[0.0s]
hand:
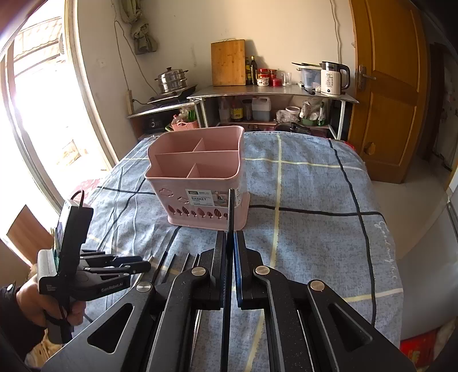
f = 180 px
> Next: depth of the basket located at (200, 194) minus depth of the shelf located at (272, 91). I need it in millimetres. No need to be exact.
-782
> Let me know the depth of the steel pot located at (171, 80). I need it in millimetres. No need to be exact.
1178
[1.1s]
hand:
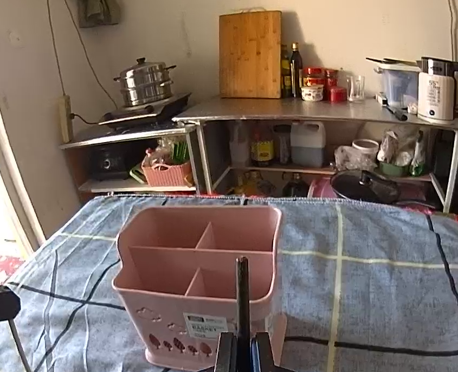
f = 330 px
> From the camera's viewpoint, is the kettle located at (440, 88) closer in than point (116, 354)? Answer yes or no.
No
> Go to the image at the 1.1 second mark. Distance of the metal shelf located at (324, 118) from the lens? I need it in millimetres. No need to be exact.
1149
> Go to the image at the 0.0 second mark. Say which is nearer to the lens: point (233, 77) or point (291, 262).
point (291, 262)
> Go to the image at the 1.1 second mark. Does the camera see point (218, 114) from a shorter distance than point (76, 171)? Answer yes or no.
Yes
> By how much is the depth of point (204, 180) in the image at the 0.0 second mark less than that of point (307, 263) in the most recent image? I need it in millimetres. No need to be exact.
212
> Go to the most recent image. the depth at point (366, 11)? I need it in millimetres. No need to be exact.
1315
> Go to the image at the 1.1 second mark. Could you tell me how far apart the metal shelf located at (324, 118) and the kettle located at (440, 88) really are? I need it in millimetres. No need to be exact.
446
